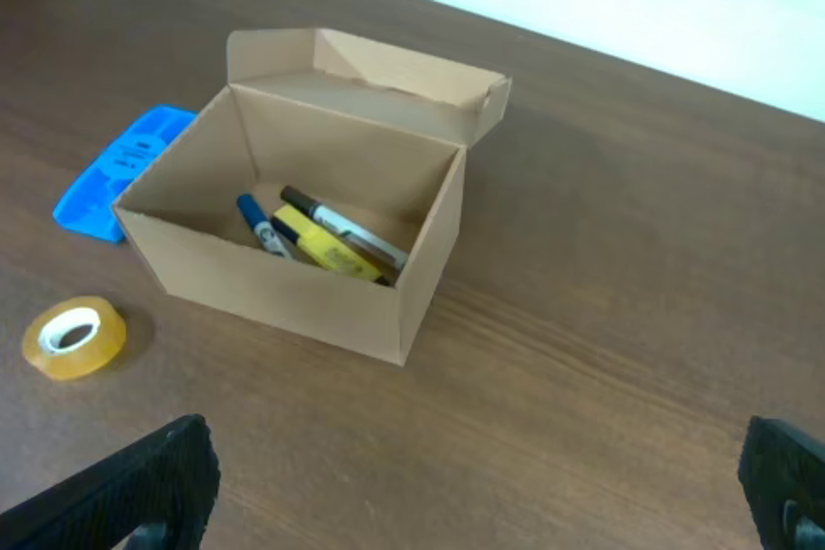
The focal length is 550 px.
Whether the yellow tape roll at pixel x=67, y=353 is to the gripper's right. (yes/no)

no

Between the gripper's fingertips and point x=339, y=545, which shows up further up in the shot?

the gripper's fingertips

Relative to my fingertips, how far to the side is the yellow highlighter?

16cm to the left

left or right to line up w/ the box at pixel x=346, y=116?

left

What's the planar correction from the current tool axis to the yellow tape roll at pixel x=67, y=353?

28cm to the left / 15cm down

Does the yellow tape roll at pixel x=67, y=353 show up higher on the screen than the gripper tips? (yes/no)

yes

